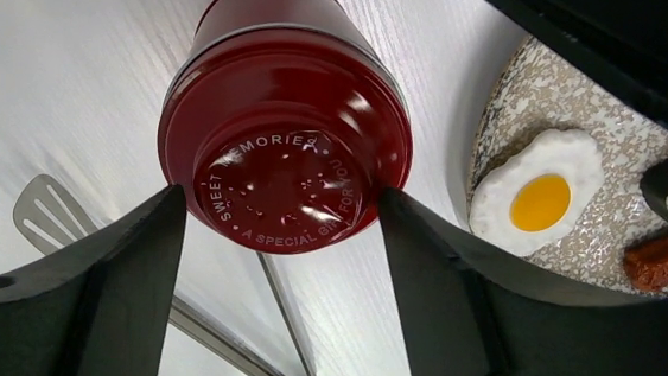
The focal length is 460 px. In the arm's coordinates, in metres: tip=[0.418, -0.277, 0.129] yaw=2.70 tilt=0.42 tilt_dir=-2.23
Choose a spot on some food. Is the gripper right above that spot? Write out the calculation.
Food: at (529, 202)
Spot straight below the gripper: (286, 194)
Offset right in the picture ~ 0.153 m
Offset up in the picture ~ -0.070 m
Picture right, in the arm's axes = (cos(yaw), sin(yaw)) = (cos(2.70), sin(2.70)) = (-0.904, 0.427)
Picture up, in the arm's axes = (-sin(yaw), cos(yaw)) = (-0.427, -0.904)
Move = offset right * picture right + offset up * picture up = 0.153 * (-0.904, 0.427) + (-0.070) * (-0.427, -0.904) = (-0.108, 0.129) m
Target = tip + move = (0.418, -0.277) + (-0.108, 0.129) = (0.310, -0.148) m
Distance to move = sqrt((-0.108)**2 + 0.129**2) = 0.168 m
Lined up (within 0.02 m)? 0.168 >= 0.02, so no
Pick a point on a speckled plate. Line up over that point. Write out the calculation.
Speckled plate: at (542, 94)
Spot straight below the gripper: (286, 194)
Offset right in the picture ~ 0.151 m
Offset up in the picture ~ -0.007 m, after correcting for the viewing angle (in raw pixels, the point is above the landing spot)
Picture right, in the arm's axes = (cos(yaw), sin(yaw)) = (cos(2.70), sin(2.70)) = (-0.904, 0.427)
Picture up, in the arm's axes = (-sin(yaw), cos(yaw)) = (-0.427, -0.904)
Move = offset right * picture right + offset up * picture up = 0.151 * (-0.904, 0.427) + (-0.007) * (-0.427, -0.904) = (-0.134, 0.071) m
Target = tip + move = (0.418, -0.277) + (-0.134, 0.071) = (0.284, -0.206) m
Distance to move = sqrt((-0.134)**2 + 0.071**2) = 0.152 m
Lined up before moving (within 0.02 m)? 0.152 >= 0.02, so no
